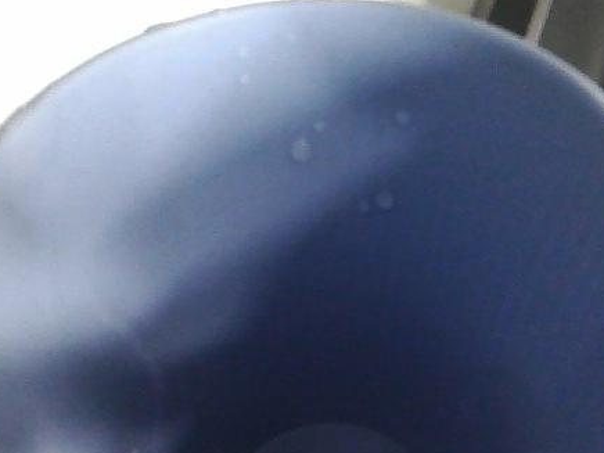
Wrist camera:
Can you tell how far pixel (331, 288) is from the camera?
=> 14.3 centimeters
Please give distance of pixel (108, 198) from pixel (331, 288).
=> 5.3 centimeters
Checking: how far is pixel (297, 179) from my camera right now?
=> 13.0 centimeters
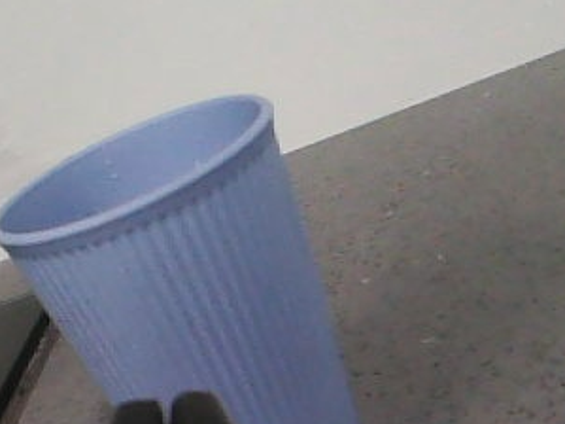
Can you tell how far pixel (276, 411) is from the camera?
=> 24.1 centimeters
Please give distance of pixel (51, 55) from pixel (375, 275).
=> 28.1 centimeters
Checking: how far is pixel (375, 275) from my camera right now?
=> 38.4 centimeters
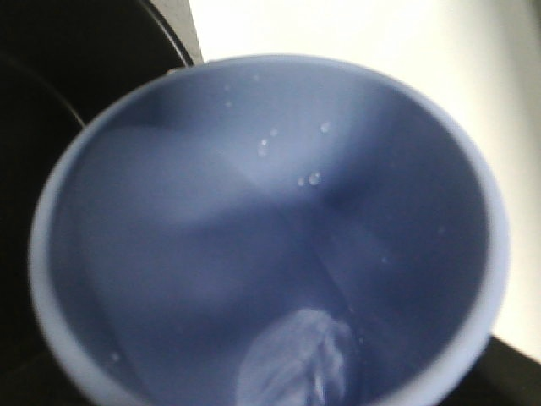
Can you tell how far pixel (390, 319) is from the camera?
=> 10.0 centimeters
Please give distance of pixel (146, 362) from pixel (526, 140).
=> 31.8 centimeters
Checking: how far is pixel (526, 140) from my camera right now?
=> 30.5 centimeters
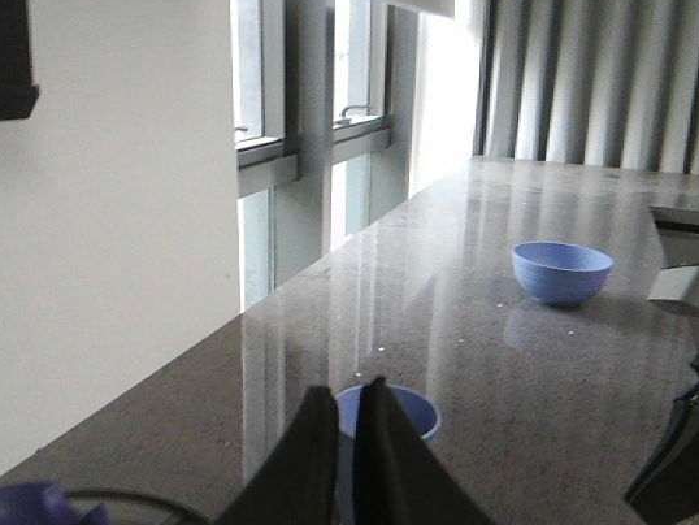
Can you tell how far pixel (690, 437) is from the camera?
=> 37.0 centimeters
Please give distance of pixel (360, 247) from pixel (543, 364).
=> 52.0 centimeters
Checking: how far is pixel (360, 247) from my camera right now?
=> 123.8 centimeters
